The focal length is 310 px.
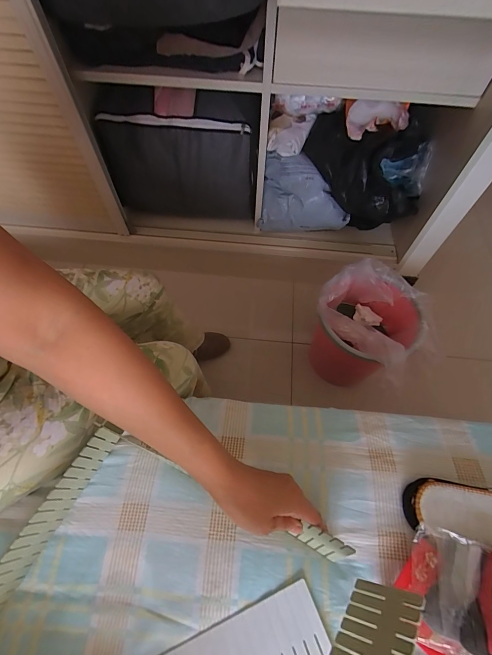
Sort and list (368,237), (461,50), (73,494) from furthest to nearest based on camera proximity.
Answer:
1. (368,237)
2. (461,50)
3. (73,494)

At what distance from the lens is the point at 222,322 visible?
1.435 metres

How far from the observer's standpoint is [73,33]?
2.104ft

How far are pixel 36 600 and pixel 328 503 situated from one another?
35.0 cm

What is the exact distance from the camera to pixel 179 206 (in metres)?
1.034

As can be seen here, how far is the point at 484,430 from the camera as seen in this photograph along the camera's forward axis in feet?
1.433

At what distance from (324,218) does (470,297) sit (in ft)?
2.849

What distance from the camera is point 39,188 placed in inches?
34.39

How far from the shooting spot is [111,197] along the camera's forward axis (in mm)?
908

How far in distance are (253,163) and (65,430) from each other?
2.701ft

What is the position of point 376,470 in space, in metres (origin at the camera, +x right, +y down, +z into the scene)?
(0.172, 0.188, 0.408)

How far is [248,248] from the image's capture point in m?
1.036

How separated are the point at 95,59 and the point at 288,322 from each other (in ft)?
3.436

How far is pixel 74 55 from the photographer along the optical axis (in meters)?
0.682

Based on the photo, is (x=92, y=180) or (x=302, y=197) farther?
(x=302, y=197)

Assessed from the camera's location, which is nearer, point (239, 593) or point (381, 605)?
point (381, 605)

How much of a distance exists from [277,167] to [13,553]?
103.9cm

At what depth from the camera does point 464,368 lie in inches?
39.86

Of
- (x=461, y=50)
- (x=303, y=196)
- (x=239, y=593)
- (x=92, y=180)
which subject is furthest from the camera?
(x=303, y=196)

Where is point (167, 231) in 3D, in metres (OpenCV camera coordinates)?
(-0.264, -0.323, 1.040)

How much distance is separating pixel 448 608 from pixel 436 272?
145.0 centimetres

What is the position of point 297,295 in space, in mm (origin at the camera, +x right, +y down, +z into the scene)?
(205, -125, 1225)

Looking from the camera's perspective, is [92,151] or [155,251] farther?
[155,251]
